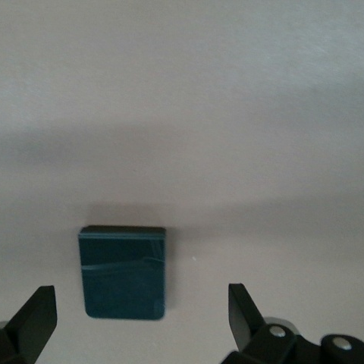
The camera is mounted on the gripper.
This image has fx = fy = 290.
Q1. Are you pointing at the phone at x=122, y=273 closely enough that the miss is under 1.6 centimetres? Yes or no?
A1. no

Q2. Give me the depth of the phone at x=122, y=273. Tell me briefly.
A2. Estimated at 24.0 centimetres.

